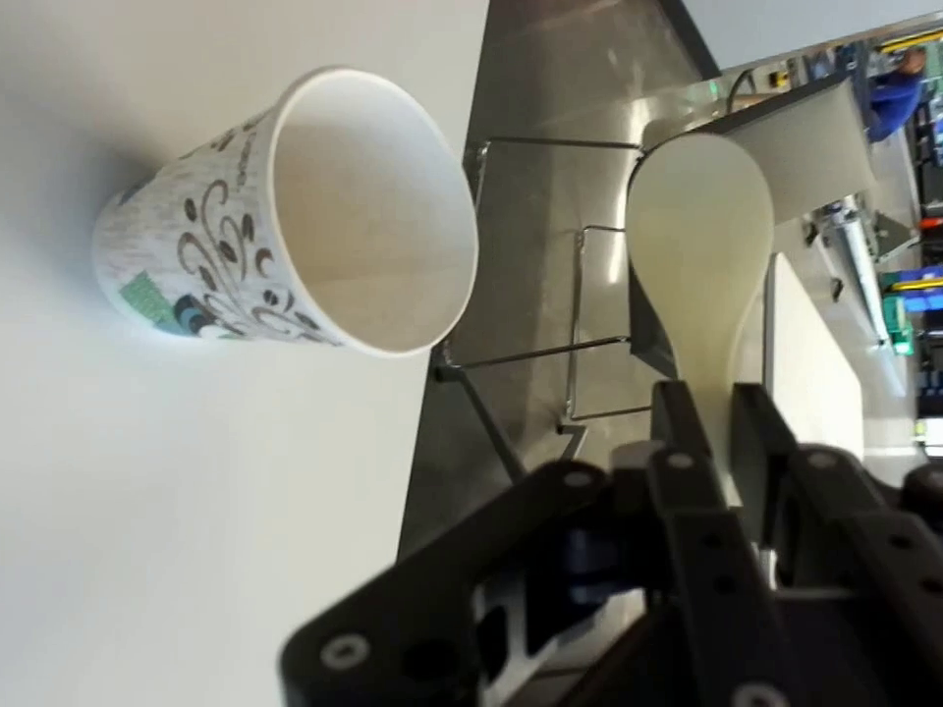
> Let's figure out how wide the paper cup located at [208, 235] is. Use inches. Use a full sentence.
Side to side, the width of the paper cup located at [208, 235] is about 3.1 inches.
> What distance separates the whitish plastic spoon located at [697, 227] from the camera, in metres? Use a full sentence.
Seen from the camera, the whitish plastic spoon located at [697, 227] lies at a depth of 0.184 metres.
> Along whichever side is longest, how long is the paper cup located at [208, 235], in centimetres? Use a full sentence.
End to end, the paper cup located at [208, 235] spans about 11.2 centimetres.
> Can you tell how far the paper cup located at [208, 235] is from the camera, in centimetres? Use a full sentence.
The depth of the paper cup located at [208, 235] is 20.8 centimetres.
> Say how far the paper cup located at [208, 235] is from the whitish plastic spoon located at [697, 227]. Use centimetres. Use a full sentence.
The distance from the paper cup located at [208, 235] to the whitish plastic spoon located at [697, 227] is 13.9 centimetres.
